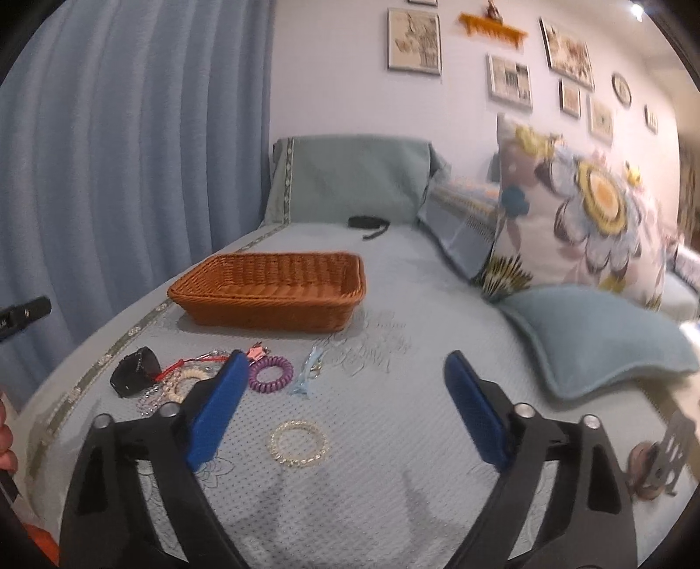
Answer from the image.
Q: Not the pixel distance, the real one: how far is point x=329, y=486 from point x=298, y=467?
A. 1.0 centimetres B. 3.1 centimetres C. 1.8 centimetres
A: B
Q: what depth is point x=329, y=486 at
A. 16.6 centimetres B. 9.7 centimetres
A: A
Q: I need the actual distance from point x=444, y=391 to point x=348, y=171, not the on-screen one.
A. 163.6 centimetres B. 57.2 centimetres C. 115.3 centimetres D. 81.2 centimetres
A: C
